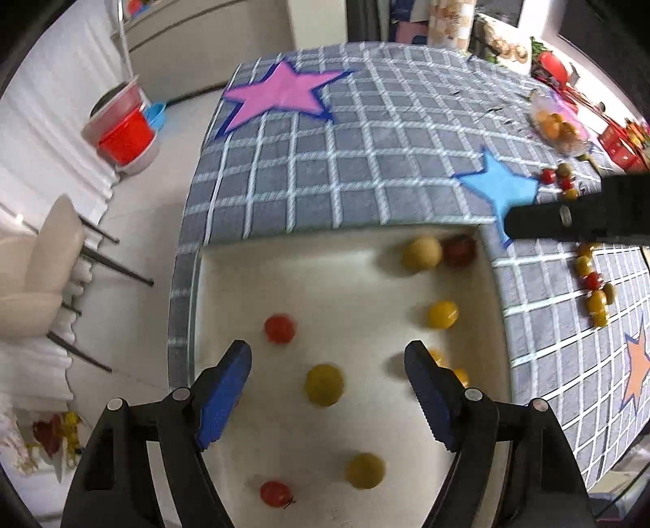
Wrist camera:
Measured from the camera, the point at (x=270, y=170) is 23 cm away.
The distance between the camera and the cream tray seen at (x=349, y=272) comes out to 18 cm.
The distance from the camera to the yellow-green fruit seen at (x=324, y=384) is 14 cm.
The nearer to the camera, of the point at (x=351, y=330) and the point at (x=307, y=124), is the point at (x=351, y=330).
